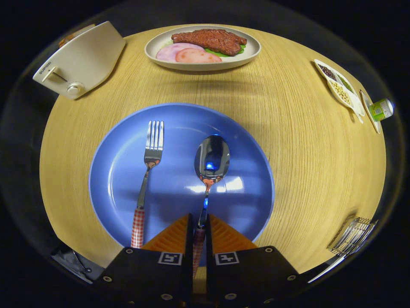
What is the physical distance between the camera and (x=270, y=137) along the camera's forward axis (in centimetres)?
16.3

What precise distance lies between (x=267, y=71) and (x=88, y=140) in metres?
0.325

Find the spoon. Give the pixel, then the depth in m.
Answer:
(211, 171), 0.139 m

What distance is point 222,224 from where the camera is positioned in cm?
11.2

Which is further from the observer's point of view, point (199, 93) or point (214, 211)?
point (199, 93)

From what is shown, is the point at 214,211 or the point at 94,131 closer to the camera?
the point at 214,211

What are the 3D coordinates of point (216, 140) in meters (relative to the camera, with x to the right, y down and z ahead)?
(0.012, -0.017, 0.144)

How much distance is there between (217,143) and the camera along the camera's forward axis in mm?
143

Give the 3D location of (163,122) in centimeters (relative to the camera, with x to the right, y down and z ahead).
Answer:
(-4.8, -4.3, 15.4)

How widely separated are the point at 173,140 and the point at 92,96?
217 millimetres

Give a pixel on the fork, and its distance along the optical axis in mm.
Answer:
(148, 171), 150 mm

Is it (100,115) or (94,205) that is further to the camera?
(100,115)

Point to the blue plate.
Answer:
(179,128)

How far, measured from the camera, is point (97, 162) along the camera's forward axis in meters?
0.138

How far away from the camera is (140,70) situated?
0.185m

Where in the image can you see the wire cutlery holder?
(351,237)

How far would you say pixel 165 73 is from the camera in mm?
181

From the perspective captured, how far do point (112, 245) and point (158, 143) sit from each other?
8.65 inches

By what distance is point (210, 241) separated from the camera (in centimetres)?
8.5

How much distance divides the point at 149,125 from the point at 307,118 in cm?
22.5

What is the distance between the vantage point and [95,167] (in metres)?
0.136
